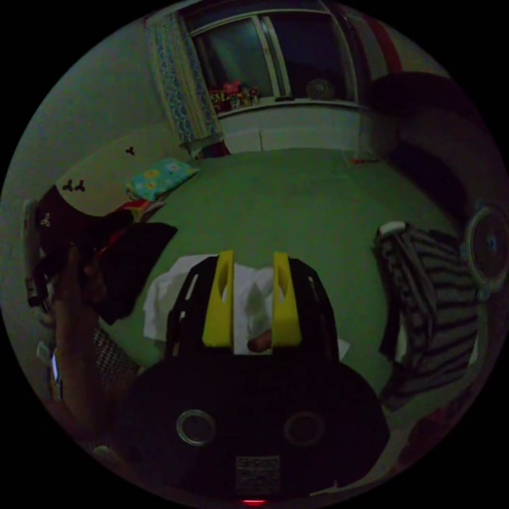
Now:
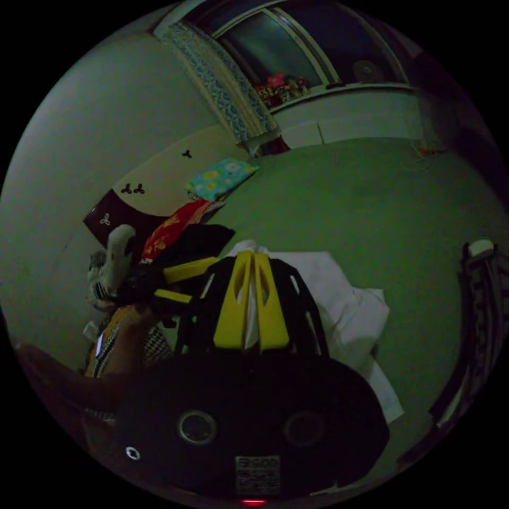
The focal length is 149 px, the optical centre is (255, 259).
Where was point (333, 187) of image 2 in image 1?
[265, 191]
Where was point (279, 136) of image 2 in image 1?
[222, 140]
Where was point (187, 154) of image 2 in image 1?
[130, 150]
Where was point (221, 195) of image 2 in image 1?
[161, 195]
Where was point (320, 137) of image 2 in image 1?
[260, 144]
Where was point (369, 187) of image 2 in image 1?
[296, 192]
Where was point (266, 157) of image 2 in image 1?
[207, 160]
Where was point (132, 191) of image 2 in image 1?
[73, 188]
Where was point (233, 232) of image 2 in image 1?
[175, 230]
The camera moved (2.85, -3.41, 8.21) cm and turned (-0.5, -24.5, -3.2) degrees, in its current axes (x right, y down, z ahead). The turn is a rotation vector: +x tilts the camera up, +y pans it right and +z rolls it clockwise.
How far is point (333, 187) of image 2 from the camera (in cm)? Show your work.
Match in image 1: (265, 191)
Lens distortion: too large to triangulate
Estimated depth ≈ 57.6 cm
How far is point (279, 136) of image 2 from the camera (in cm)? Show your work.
Match in image 1: (222, 140)
Lens distortion: too large to triangulate
Estimated depth ≈ 140.8 cm
